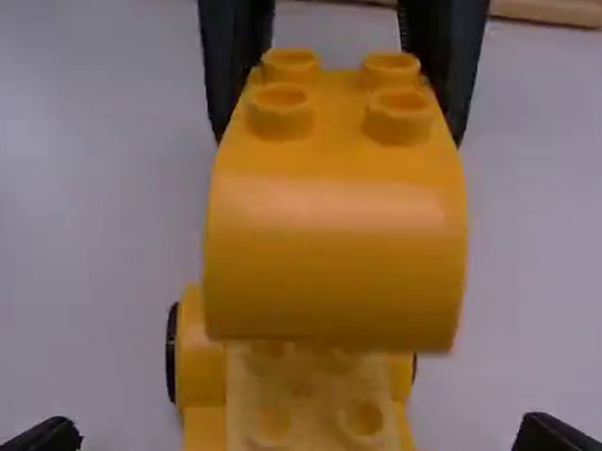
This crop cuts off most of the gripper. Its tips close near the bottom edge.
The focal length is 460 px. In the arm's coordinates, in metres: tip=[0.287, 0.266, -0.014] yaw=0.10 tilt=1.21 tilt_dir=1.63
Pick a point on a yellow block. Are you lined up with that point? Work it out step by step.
Yellow block: at (337, 221)
Where the gripper would land if lowered straight down: (299, 441)
Offset right in the picture ~ -0.001 m
Offset up in the picture ~ 0.002 m
Picture right, in the arm's axes = (cos(yaw), sin(yaw)) = (cos(0.10), sin(0.10)) = (0.995, 0.100)
Picture up, in the arm's axes = (-sin(yaw), cos(yaw)) = (-0.100, 0.995)
Move = offset right * picture right + offset up * picture up = -0.001 * (0.995, 0.100) + 0.002 * (-0.100, 0.995) = (-0.001, 0.002) m
Goal = tip + move = (0.287, 0.266) + (-0.001, 0.002) = (0.286, 0.268) m
Distance to move = sqrt((-0.001)**2 + 0.002**2) = 0.002 m
Lined up (within 0.02 m)? 0.002 < 0.02, so yes
